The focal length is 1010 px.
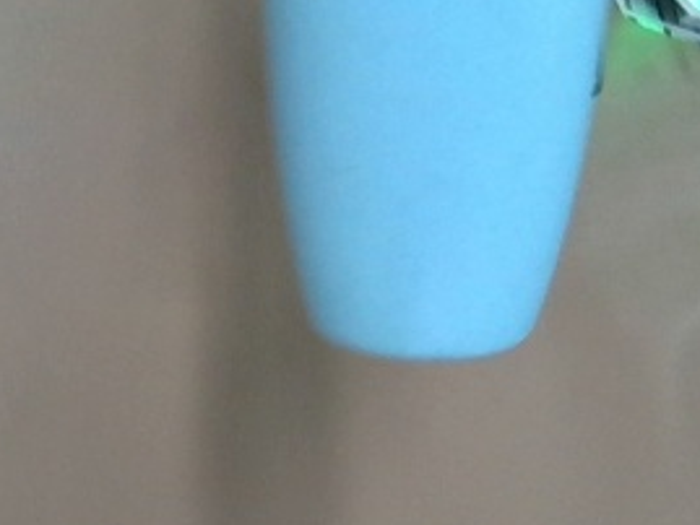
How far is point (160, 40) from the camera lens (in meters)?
0.672

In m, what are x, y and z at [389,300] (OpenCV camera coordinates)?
(0.010, 0.011, 0.290)

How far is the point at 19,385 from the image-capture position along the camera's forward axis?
50.4 cm

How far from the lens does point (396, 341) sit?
0.294 meters

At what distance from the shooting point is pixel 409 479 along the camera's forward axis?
0.580 meters

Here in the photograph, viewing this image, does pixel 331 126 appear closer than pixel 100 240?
Yes

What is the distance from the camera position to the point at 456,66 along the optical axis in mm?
263

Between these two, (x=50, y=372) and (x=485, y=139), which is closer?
(x=485, y=139)

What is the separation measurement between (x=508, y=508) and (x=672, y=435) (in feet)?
0.498

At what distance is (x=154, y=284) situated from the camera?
1.875ft

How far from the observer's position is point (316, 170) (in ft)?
0.945

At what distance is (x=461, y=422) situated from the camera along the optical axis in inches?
24.31

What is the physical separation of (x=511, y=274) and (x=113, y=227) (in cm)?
34.2

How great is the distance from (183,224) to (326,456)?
16.2 centimetres

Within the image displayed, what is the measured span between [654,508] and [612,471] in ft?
0.112

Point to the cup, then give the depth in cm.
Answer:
[433,76], 26.4 cm

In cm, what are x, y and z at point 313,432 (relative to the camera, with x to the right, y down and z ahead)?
(-2.2, 9.6, 56.7)

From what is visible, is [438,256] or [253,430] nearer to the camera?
[438,256]
